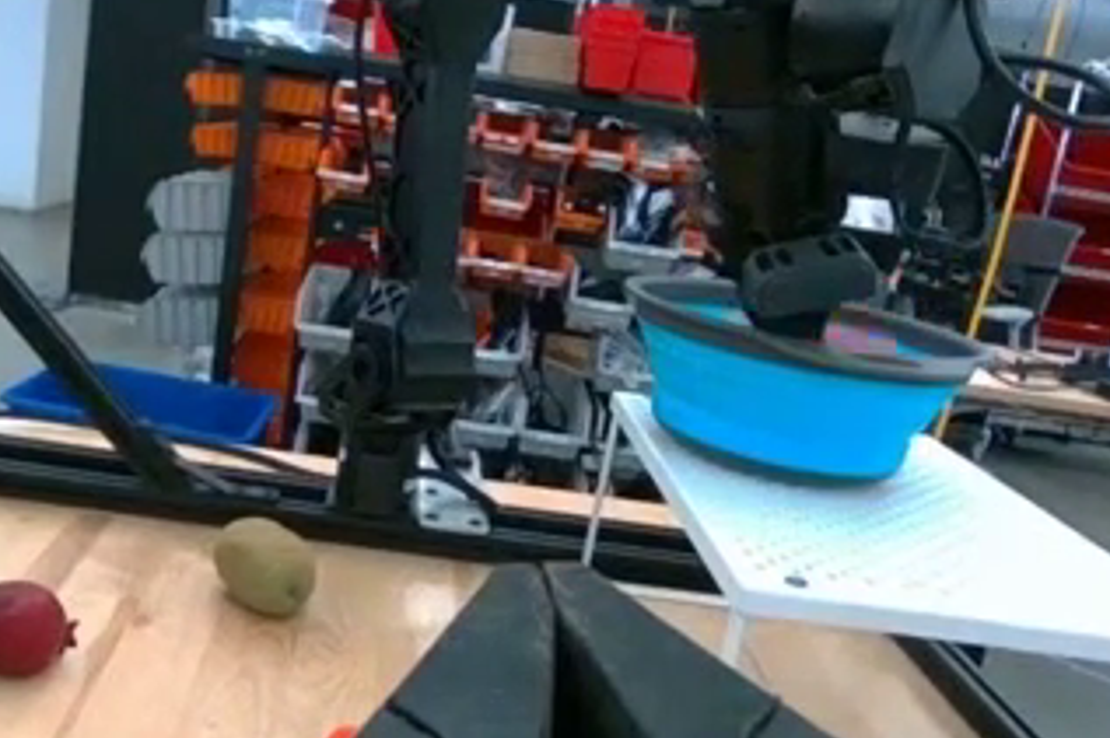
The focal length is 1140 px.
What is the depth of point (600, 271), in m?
2.314
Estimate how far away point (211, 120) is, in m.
2.732
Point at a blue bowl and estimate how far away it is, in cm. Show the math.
Position in the image: (796, 407)
Endpoints: (650, 358), (939, 411)
Apparent size = sqrt((939 - 650)**2 + (411 - 358)**2) = 294 px
Physical size ~ 14.7 cm
Distance = focal length * physical size / apparent size = 1140 * 14.7 / 294 = 57.0 cm
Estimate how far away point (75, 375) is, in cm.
75.3
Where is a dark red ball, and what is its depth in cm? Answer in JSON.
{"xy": [19, 631], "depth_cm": 54.5}
